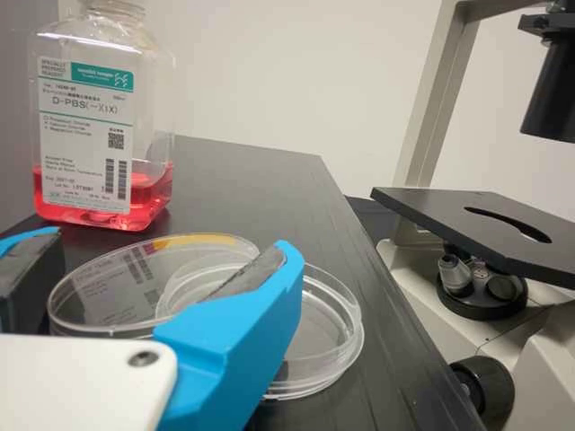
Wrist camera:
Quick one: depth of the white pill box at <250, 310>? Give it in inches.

Not in frame.

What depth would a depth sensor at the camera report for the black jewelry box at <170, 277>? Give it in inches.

No black jewelry box in this image.

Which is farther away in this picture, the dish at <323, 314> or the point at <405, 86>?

point at <405, 86>

